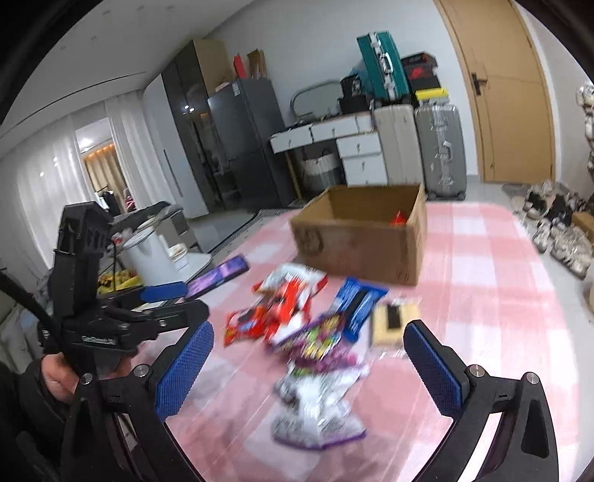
<question>How much distance separates the camera from the surface at (274, 176) (feet)? Digits only.</question>
<answer>7.4</answer>
<question>is the surface at (268, 135) behind the surface at (429, 341) depth-wise</question>
<answer>yes</answer>
<question>Find how much deeper the surface at (361, 175) is than the surface at (316, 276) in this image. Use feet. Digits only.</question>
<answer>4.8</answer>
